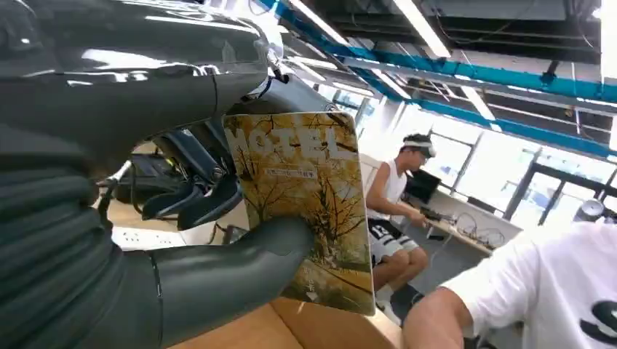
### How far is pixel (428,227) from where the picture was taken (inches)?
The depth is 81.0 in.

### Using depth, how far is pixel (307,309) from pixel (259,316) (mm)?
Roughly 51 mm in a straight line.

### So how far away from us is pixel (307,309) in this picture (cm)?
Depth: 24.9 cm.

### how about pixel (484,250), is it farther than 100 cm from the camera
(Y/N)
Y

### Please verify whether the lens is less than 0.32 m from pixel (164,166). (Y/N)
N

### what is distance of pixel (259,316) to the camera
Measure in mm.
The camera is 272 mm from pixel (259,316).

